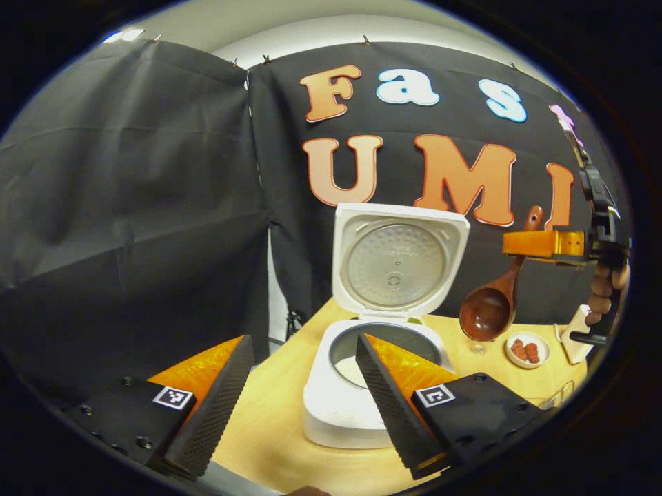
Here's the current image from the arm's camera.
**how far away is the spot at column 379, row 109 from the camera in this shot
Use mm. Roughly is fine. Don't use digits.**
Six hundred thirty-two millimetres.

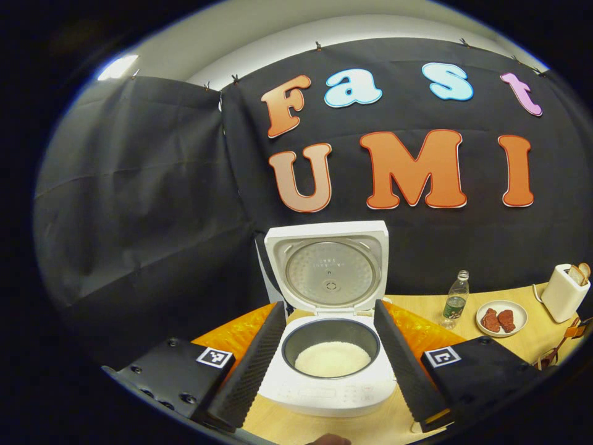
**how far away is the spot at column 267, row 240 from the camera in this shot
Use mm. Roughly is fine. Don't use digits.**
Three hundred seventy millimetres.

